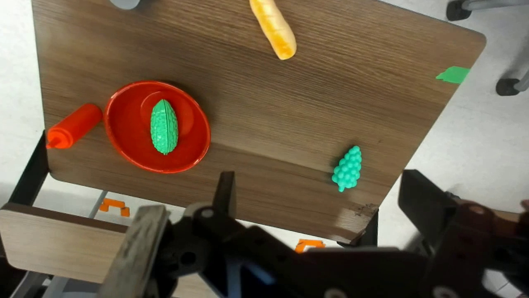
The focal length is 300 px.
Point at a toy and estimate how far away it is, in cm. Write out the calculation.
Pixel: (346, 176)
Edges: (339, 191), (357, 146)
Size in pixels = √((357 − 339)² + (191 − 146)²) = 48 px
True size ≈ 8.4 cm
Distance = focal length × true size / size in pixels = 300 × 8.4 / 48 = 52.5 cm
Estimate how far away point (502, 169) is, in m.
1.43
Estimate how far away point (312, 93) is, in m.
0.47
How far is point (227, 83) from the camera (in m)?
0.47
